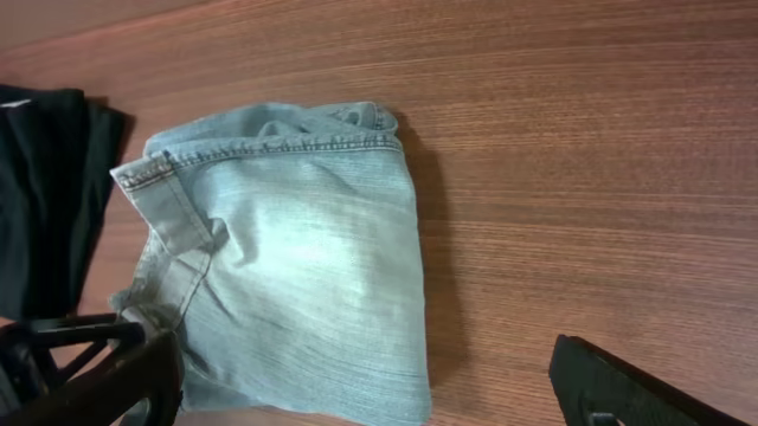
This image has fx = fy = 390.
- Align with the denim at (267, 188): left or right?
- The denim at (267, 188)? left.
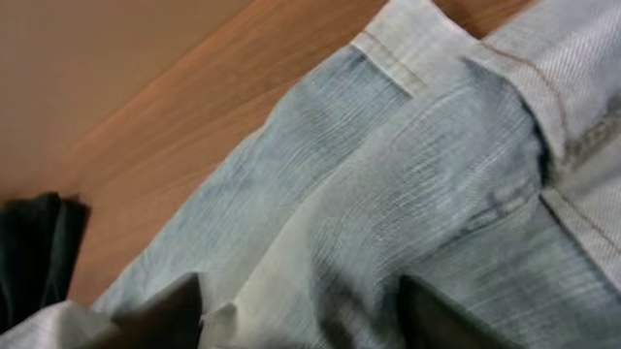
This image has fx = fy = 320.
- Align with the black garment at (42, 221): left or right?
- The black garment at (42, 221)? left.
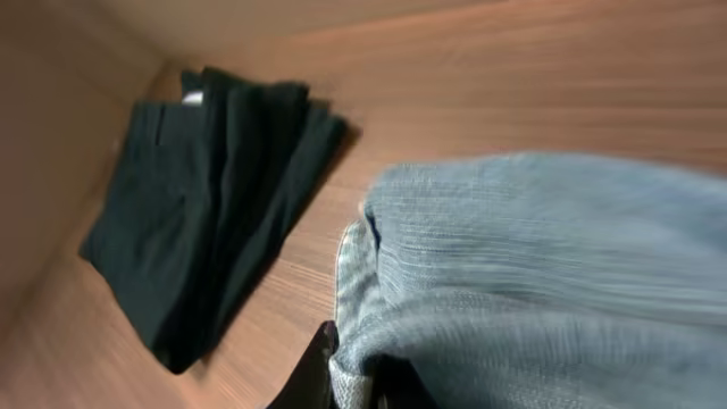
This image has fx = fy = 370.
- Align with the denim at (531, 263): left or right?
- The denim at (531, 263)? right.
